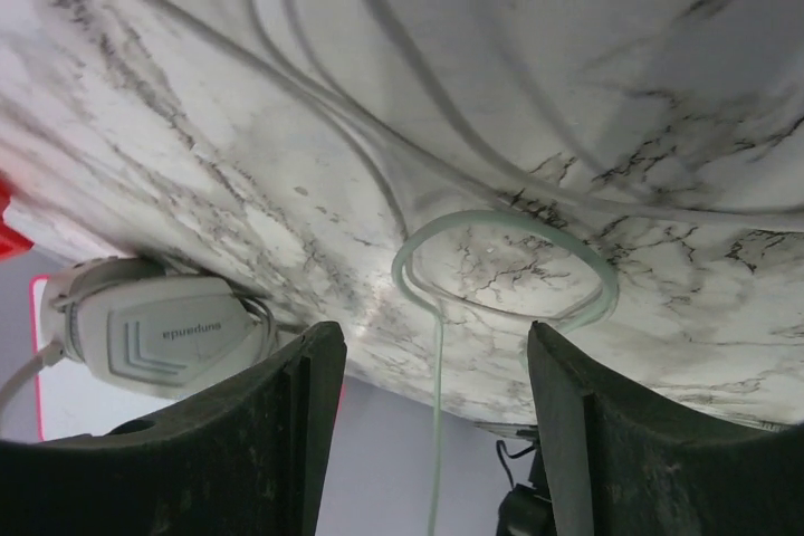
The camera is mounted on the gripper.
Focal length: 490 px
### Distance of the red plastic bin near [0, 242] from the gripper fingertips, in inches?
14.3 in

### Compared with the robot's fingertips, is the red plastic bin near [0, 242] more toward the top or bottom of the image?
top

